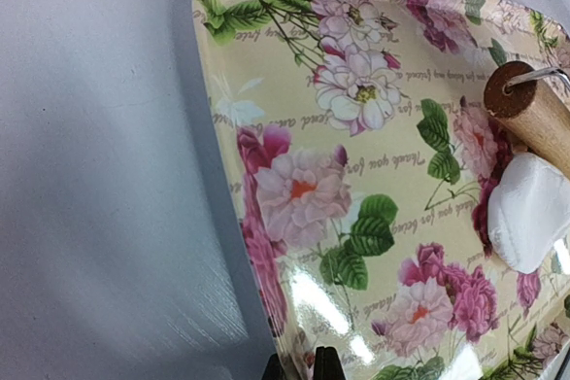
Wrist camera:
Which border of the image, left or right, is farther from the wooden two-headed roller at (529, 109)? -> left
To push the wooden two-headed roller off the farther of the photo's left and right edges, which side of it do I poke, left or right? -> right
